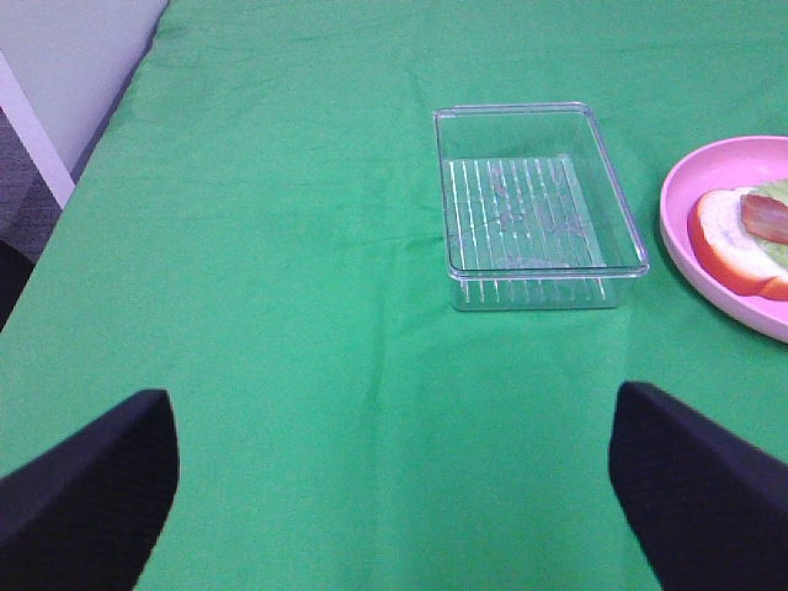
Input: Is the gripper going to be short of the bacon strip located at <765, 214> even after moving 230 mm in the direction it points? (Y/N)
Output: Y
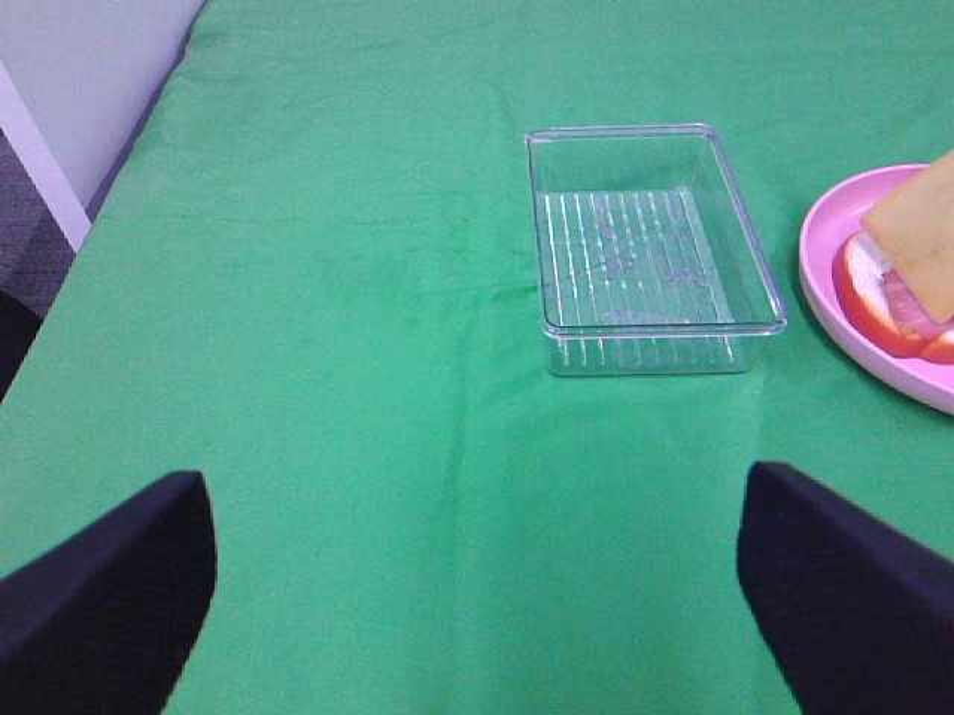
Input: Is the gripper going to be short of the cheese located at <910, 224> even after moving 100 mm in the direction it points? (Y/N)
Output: Y
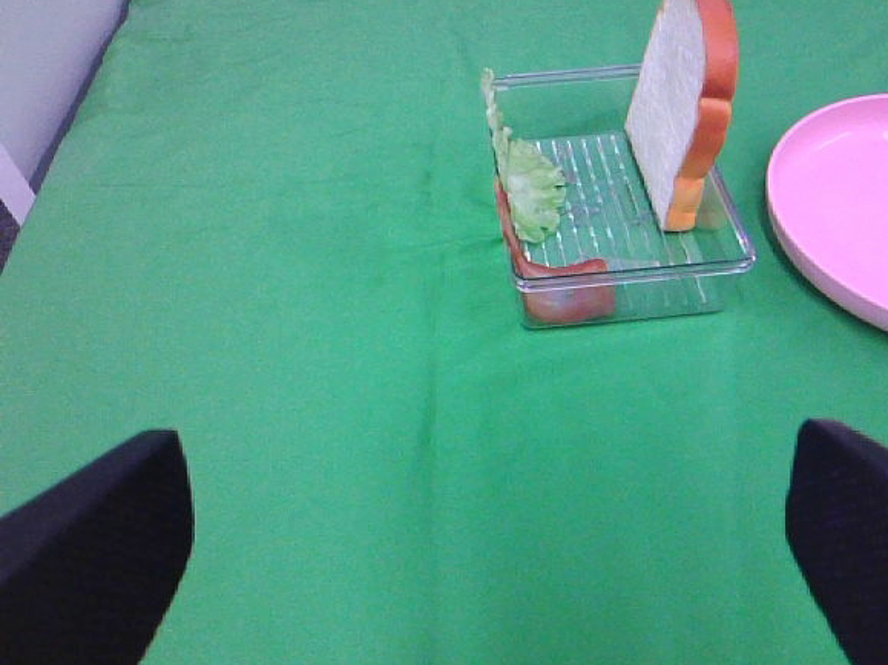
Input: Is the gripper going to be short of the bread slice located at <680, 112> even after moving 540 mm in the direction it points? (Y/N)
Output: N
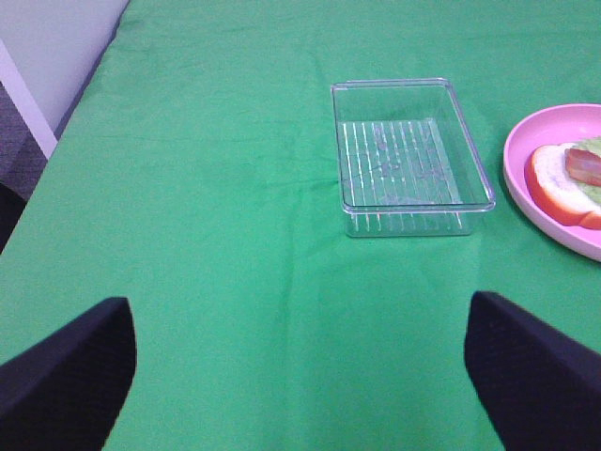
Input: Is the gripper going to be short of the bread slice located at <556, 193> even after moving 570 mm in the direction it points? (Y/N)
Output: N
